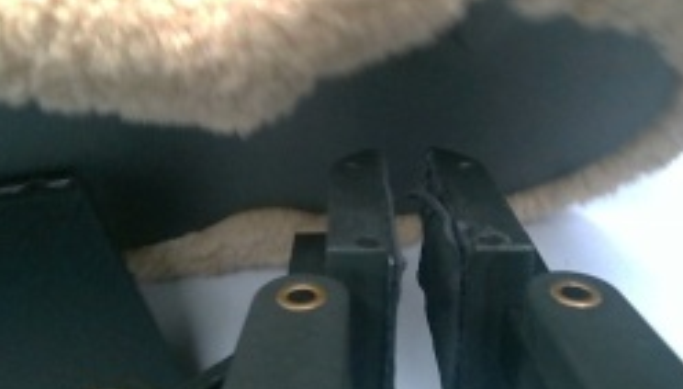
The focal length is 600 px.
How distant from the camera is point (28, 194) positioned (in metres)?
0.140

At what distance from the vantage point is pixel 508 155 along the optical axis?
0.532 ft

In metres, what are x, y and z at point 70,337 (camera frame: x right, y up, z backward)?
(-0.056, -0.029, -0.125)

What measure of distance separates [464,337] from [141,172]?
10.0 cm

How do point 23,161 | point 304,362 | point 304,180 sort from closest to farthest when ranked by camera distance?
point 304,362, point 23,161, point 304,180

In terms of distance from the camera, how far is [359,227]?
0.081 metres

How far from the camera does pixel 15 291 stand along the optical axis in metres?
0.138

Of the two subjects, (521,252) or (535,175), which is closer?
(521,252)

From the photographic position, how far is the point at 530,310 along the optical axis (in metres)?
0.070

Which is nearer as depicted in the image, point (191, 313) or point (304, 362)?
point (304, 362)

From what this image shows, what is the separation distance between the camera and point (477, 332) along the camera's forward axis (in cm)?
8.0

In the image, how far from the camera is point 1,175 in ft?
0.452

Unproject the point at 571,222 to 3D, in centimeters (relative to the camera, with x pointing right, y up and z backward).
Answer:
(7.2, -0.8, -18.7)

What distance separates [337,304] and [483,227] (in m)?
0.024

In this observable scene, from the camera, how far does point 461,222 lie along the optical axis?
0.083 m

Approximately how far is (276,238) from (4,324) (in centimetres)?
7.2

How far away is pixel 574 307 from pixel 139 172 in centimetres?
11.5

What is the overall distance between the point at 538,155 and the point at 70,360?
124mm

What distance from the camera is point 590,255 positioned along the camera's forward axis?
0.588 ft

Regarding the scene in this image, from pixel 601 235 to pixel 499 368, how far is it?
11.7 centimetres

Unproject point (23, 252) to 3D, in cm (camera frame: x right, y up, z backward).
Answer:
(-7.4, -1.3, -14.1)

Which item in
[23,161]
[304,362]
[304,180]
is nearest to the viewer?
[304,362]

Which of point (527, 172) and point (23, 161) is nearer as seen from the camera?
point (23, 161)
